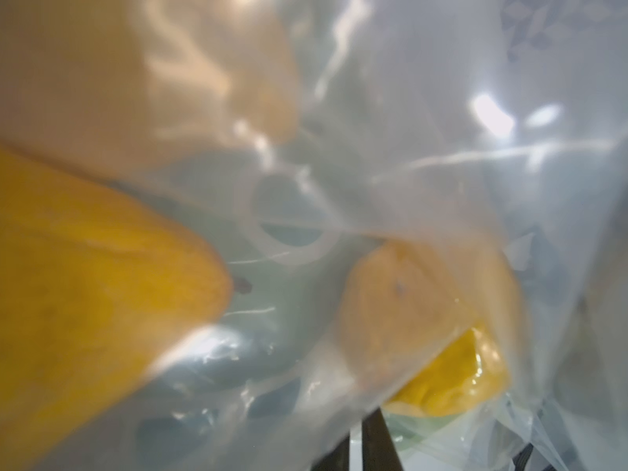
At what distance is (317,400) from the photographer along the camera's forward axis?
0.095m

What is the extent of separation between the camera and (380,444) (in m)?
0.065

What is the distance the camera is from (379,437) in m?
0.067

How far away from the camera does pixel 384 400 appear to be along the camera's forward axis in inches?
3.42
